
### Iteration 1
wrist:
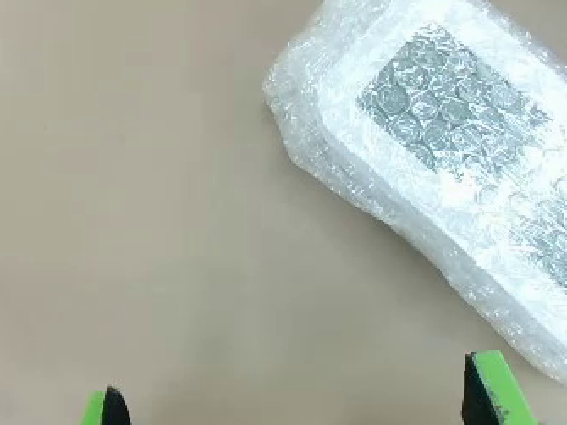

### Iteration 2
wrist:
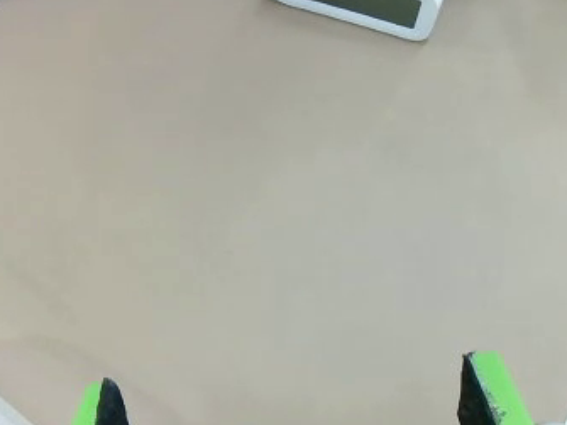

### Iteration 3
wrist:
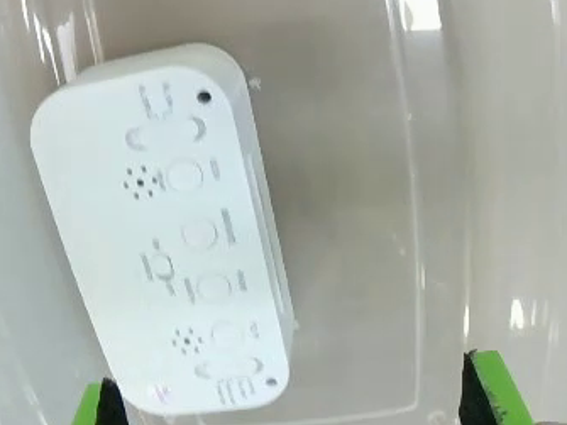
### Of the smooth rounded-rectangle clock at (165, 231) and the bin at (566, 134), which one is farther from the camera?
the bin

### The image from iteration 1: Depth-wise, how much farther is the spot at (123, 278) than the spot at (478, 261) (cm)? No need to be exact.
7 cm

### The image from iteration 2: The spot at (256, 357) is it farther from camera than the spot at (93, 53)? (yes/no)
no

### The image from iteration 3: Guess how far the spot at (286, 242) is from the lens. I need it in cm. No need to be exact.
26 cm

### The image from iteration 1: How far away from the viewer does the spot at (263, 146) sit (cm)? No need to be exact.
26 cm

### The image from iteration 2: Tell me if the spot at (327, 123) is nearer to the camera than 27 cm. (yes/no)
no

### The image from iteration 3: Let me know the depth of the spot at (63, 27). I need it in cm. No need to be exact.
22 cm

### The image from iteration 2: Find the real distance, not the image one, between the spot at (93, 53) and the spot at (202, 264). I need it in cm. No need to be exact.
20 cm

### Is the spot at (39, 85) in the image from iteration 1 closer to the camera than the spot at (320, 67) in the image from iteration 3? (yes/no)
no

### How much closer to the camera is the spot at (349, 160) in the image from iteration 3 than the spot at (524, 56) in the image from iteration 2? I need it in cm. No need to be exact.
23 cm

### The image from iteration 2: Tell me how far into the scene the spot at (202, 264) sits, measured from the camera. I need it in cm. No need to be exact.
44 cm

